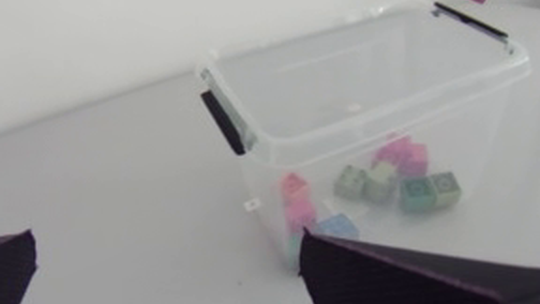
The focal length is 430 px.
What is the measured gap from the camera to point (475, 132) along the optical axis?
0.359 m

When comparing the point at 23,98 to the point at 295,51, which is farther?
the point at 23,98

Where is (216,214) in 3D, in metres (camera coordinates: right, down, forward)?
(-0.059, 0.071, 0.473)

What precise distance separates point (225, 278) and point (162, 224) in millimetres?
113

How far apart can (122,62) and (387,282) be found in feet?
2.357

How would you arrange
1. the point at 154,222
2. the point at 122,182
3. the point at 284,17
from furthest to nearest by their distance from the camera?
the point at 284,17, the point at 122,182, the point at 154,222

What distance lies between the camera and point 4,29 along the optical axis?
0.584 metres

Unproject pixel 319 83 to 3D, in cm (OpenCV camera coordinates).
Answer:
(5.6, -7.3, 46.0)

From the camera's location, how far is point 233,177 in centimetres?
52.2

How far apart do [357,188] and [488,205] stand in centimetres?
21.3

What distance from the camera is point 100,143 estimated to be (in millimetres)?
612

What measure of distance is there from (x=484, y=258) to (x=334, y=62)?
26.1 centimetres

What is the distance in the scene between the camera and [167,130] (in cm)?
62.1

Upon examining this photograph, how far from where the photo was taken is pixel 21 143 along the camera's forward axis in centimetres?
63.9

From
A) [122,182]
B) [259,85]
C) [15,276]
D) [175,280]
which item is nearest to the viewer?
[15,276]

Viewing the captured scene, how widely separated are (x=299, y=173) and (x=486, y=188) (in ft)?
0.973

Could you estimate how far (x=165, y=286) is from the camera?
15.63 inches

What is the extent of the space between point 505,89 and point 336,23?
0.195 meters

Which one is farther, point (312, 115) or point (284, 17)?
point (284, 17)

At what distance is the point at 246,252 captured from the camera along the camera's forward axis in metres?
0.426

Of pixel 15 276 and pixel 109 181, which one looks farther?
pixel 109 181

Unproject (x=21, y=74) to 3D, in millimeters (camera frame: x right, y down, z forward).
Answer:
(-426, -136, 637)

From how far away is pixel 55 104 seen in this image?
69.4cm
